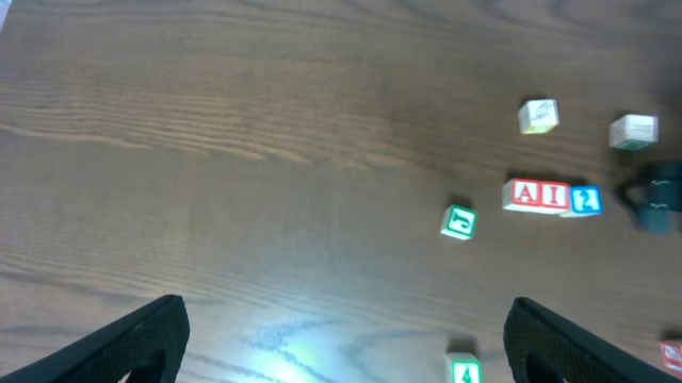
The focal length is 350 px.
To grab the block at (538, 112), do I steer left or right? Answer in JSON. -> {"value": "right"}
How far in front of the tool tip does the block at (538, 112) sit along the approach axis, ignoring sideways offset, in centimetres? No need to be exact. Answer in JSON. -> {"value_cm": 33}
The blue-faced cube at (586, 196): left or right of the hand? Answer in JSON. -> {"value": "right"}
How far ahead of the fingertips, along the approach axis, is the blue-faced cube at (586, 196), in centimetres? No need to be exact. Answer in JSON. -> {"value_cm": 26}
